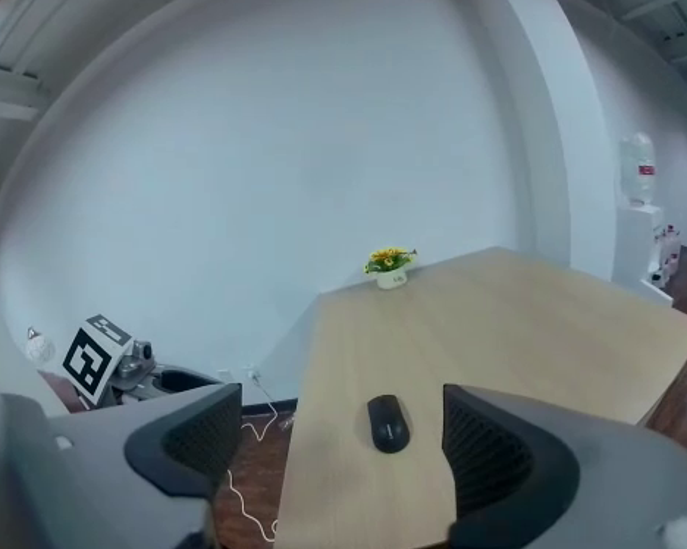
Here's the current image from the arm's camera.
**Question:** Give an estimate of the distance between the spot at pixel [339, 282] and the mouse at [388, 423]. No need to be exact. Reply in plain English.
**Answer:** The Euclidean distance from the spot at pixel [339, 282] to the mouse at [388, 423] measures 827 millimetres.

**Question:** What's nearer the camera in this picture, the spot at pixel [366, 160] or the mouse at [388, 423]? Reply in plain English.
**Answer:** Out of the spot at pixel [366, 160] and the mouse at [388, 423], closest to the camera is the mouse at [388, 423].

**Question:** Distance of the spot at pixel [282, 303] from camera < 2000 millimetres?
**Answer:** yes

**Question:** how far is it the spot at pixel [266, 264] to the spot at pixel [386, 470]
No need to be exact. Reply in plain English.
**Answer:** A straight line from the spot at pixel [266, 264] to the spot at pixel [386, 470] would be 991 millimetres long.

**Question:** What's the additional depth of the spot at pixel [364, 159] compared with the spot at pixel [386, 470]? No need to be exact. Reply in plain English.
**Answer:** The camera's distance to the spot at pixel [364, 159] is greater than its distance to the spot at pixel [386, 470] by 700 millimetres.

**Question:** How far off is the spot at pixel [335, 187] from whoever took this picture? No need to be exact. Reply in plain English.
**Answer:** From the viewpoint of this photo, the spot at pixel [335, 187] is 994 millimetres away.

